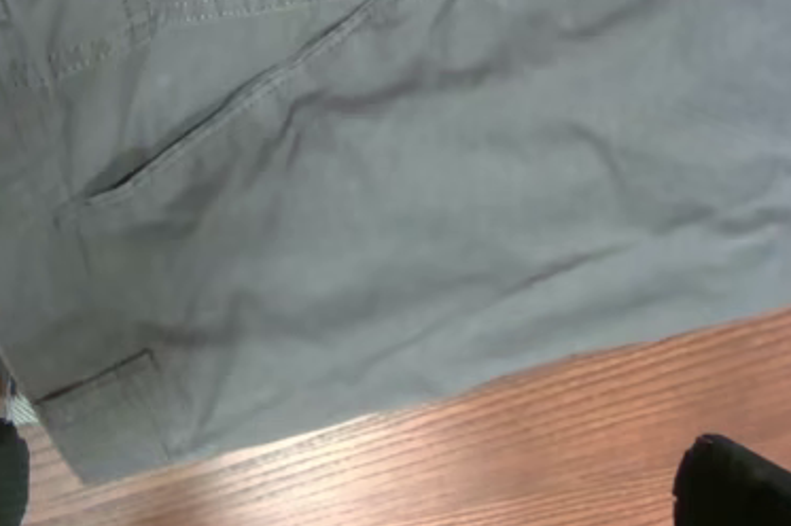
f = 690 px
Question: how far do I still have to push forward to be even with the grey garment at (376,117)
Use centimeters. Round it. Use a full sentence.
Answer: Depth-wise, along the approach, the grey garment at (376,117) lies in front of the fingers by 23 centimeters.

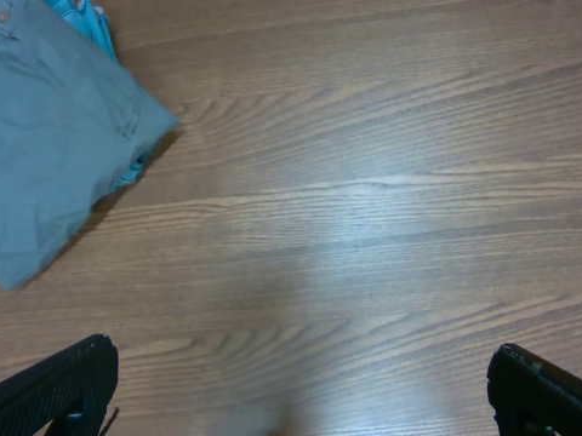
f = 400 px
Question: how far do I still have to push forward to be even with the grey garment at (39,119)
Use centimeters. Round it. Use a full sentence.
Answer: Depth-wise, along the approach, the grey garment at (39,119) lies in front of the fingers by 33 centimeters.

